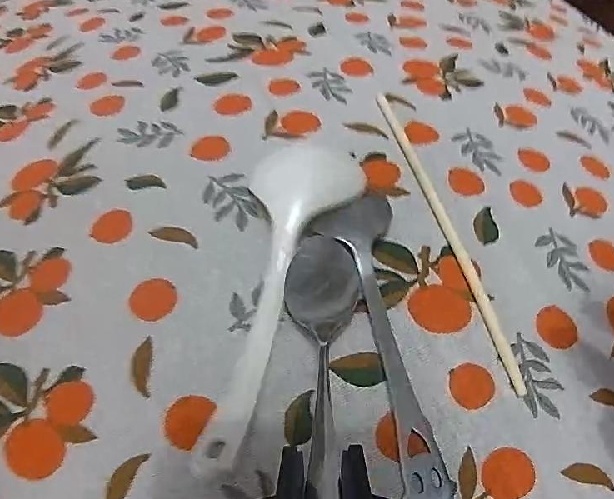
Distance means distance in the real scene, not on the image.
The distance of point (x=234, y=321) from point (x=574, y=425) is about 14.5 cm.
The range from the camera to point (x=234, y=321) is 20.1 cm.
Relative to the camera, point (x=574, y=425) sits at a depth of 17.7 cm.
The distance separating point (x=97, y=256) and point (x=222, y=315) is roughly 6.8 cm.
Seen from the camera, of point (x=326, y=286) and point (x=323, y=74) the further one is point (x=323, y=74).
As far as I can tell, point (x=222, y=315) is 20.3 cm from the camera.
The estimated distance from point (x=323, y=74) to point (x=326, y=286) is 16.7 cm.
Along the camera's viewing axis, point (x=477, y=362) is 19.4 cm out.
